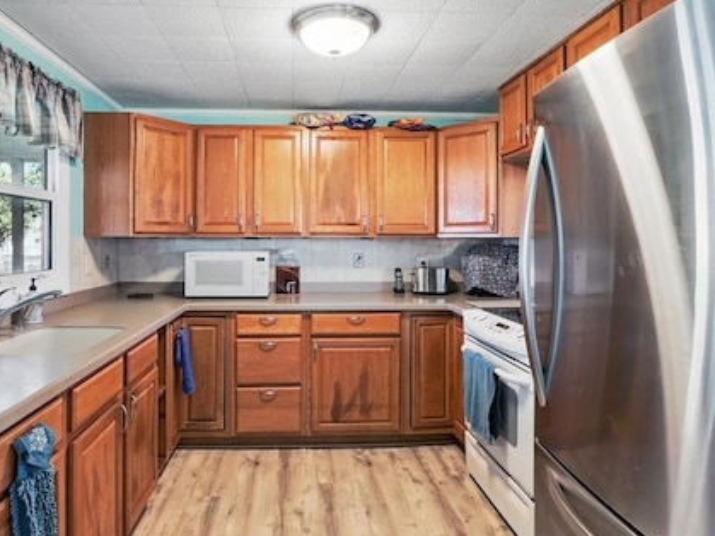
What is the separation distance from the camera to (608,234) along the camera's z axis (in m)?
1.07

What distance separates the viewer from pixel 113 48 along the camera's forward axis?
2.23m

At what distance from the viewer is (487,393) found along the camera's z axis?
229 cm

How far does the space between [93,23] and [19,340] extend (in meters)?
1.45

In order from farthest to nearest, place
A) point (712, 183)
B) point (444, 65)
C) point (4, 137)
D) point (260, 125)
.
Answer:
1. point (260, 125)
2. point (444, 65)
3. point (4, 137)
4. point (712, 183)

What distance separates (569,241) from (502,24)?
1459mm

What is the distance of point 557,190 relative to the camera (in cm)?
125

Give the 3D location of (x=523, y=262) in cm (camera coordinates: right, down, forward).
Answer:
(47, -2, 142)

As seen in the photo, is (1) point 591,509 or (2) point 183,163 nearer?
(1) point 591,509

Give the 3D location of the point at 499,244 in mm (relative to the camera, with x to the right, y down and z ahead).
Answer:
(999, -175, 3500)

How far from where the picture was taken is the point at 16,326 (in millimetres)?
1935

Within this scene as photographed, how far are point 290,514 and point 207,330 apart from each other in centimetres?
117

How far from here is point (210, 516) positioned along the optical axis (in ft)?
6.99

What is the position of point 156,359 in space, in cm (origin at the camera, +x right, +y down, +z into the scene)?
(-101, 45, 223)

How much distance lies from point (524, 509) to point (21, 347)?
2180 mm

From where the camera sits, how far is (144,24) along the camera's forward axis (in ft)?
6.52

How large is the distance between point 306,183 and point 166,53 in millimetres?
1206

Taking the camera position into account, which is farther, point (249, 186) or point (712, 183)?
point (249, 186)

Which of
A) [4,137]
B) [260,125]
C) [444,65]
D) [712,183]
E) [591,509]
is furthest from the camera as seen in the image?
[260,125]

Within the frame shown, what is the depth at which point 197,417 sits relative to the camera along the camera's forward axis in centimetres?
281

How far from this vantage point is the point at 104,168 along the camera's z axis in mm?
2728

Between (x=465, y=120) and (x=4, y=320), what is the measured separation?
3.29 m

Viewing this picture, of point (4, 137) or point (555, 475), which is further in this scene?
point (4, 137)
